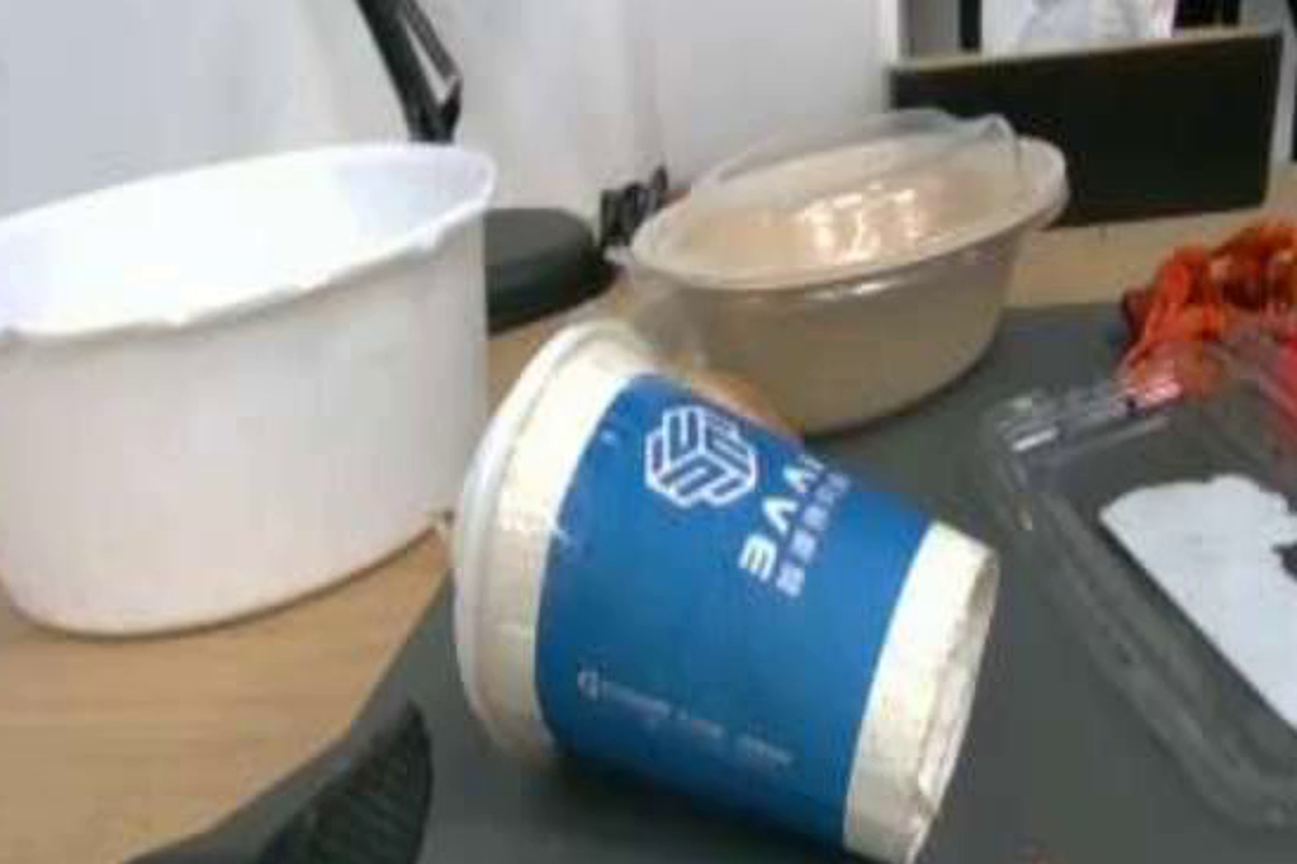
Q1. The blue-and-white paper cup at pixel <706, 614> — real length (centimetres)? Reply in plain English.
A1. At full length, the blue-and-white paper cup at pixel <706, 614> measures close to 13.1 centimeters.

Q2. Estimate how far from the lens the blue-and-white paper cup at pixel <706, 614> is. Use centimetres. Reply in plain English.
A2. The distance between the camera and the blue-and-white paper cup at pixel <706, 614> comes out to 26.7 centimeters.

